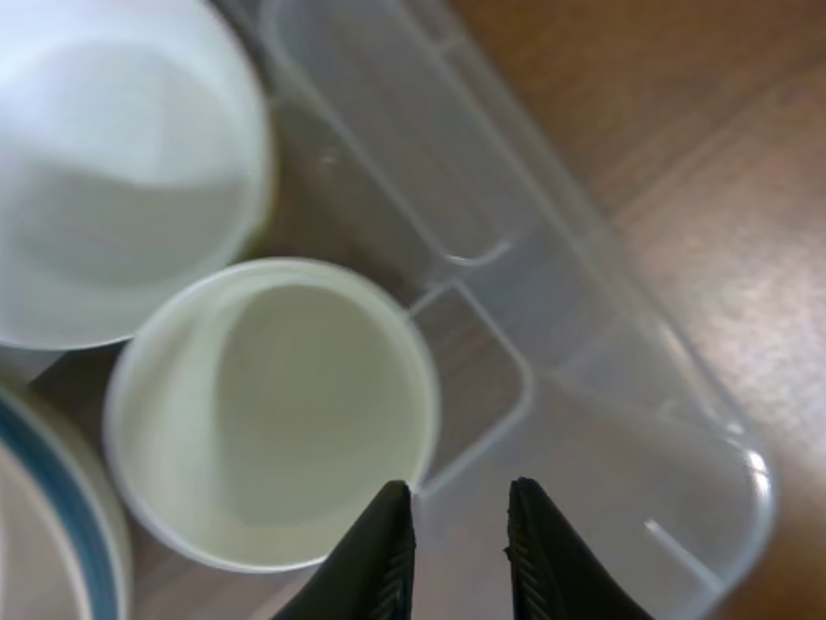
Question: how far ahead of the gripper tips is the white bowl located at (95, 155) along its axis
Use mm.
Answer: The white bowl located at (95, 155): 135 millimeters.

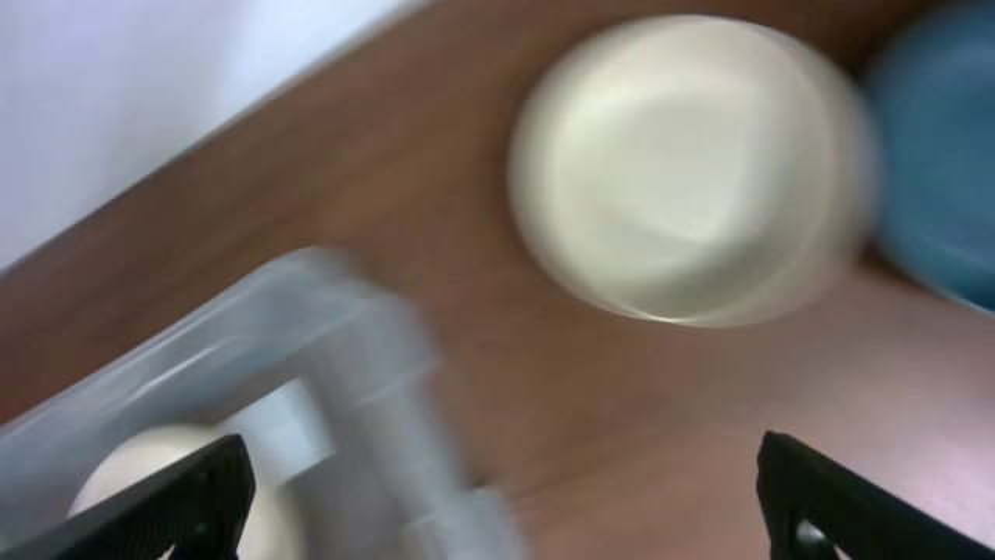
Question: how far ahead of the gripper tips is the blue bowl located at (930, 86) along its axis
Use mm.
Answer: The blue bowl located at (930, 86): 285 millimeters.

